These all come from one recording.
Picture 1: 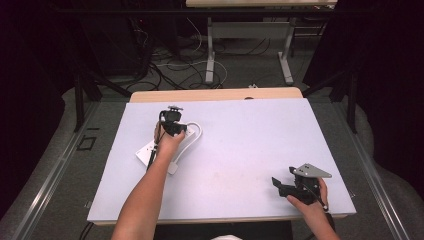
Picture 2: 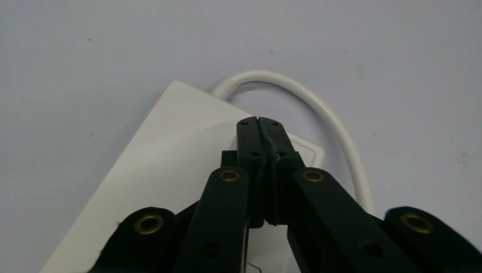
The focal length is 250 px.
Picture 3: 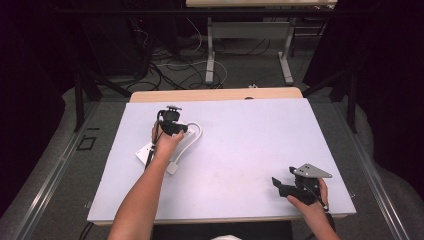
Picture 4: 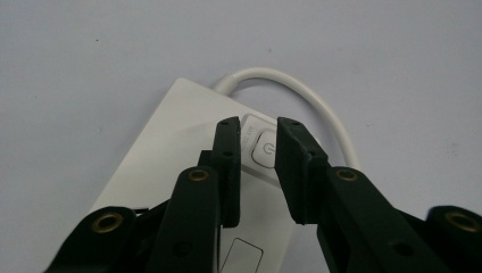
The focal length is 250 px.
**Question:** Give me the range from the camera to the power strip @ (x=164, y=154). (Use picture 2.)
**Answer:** 11.1cm

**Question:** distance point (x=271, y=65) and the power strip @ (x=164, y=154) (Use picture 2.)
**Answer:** 9.4cm

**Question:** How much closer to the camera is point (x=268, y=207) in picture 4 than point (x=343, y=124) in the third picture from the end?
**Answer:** 3.9cm

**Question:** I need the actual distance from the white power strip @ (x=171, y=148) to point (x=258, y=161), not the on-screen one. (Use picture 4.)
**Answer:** 4.3cm

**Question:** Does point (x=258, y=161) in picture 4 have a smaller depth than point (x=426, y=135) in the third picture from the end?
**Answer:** yes

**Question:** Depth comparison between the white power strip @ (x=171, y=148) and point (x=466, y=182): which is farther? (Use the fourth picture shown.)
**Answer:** point (x=466, y=182)

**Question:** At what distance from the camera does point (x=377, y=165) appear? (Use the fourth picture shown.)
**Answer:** 15.2cm

